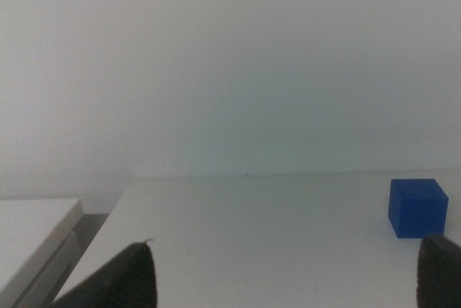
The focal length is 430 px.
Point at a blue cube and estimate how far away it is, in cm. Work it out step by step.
Location: (417, 198)
Edge pixels: (418, 179), (418, 237)
Apparent size = 237 - 179 = 58 px
True size ≈ 6.6 cm
Depth = focal length · true size / apparent size = 430 · 6.6 / 58 = 48.9 cm
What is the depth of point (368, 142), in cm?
63.3
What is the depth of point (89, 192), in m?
0.662
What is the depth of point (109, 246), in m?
0.490
